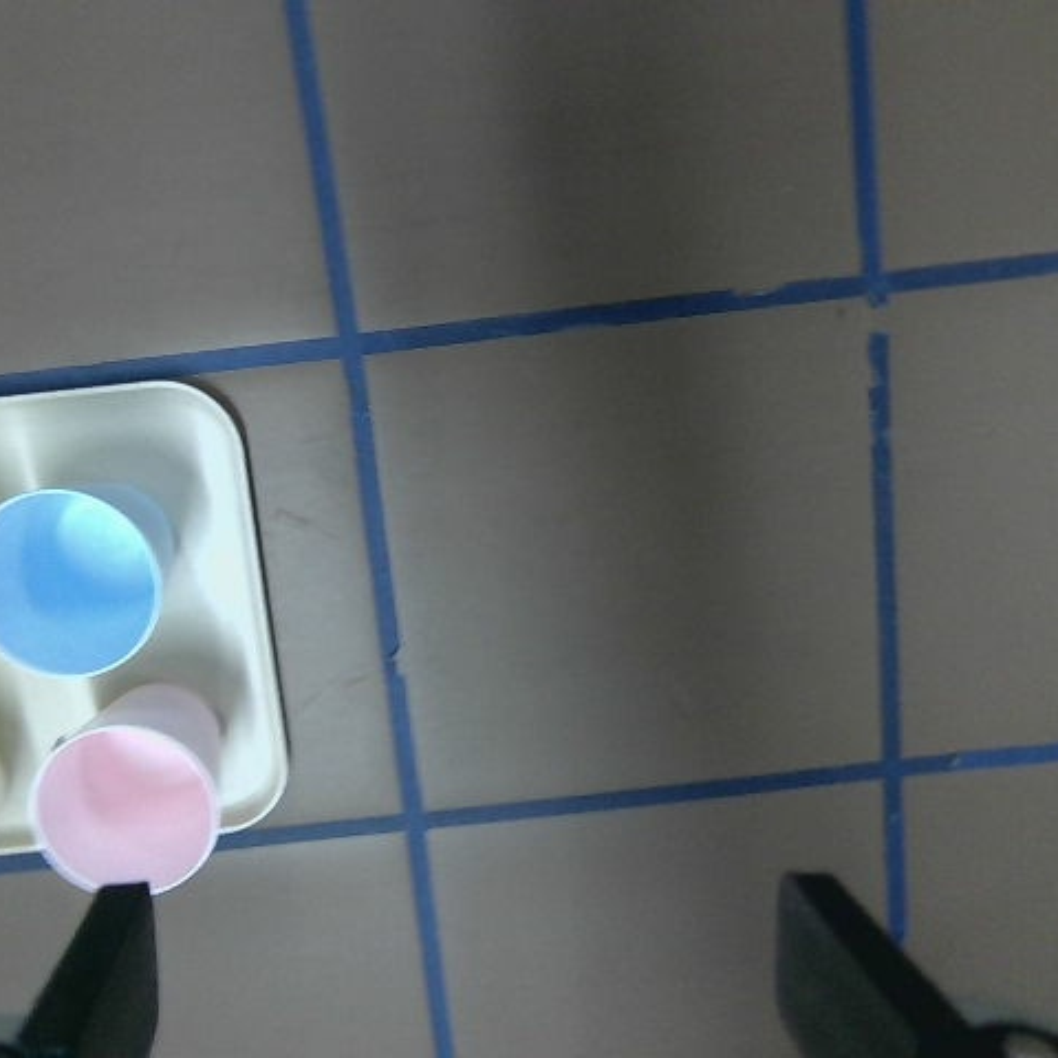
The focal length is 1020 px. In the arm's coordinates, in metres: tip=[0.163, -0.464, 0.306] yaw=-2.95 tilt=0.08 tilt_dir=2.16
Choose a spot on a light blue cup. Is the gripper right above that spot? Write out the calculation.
Light blue cup: at (62, 563)
Going straight down, the gripper lands at: (391, 533)
Error right in the picture ~ -0.140 m
Error up in the picture ~ -0.004 m
Picture right, in the arm's axes = (cos(yaw), sin(yaw)) = (cos(-2.95), sin(-2.95)) = (-0.982, -0.190)
Picture up, in the arm's axes = (-sin(yaw), cos(yaw)) = (0.190, -0.982)
Move = error right * picture right + error up * picture up = -0.140 * (-0.982, -0.190) + (-0.004) * (0.190, -0.982) = (0.137, 0.031) m
Goal = tip + move = (0.163, -0.464) + (0.137, 0.031) = (0.300, -0.433) m
Length of the move = sqrt(0.137**2 + 0.031**2) = 0.140 m
Lined up (within 0.02 m)? 0.140 >= 0.02, so no
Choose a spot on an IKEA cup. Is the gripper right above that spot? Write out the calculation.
IKEA cup: at (122, 805)
Going straight down, the gripper lands at: (391, 533)
Error right in the picture ~ -0.118 m
Error up in the picture ~ -0.105 m
Picture right, in the arm's axes = (cos(yaw), sin(yaw)) = (cos(-2.95), sin(-2.95)) = (-0.982, -0.190)
Picture up, in the arm's axes = (-sin(yaw), cos(yaw)) = (0.190, -0.982)
Move = error right * picture right + error up * picture up = -0.118 * (-0.982, -0.190) + (-0.105) * (0.190, -0.982) = (0.096, 0.126) m
Goal = tip + move = (0.163, -0.464) + (0.096, 0.126) = (0.259, -0.338) m
Length of the move = sqrt(0.096**2 + 0.126**2) = 0.158 m
Lined up (within 0.02 m)? 0.158 >= 0.02, so no
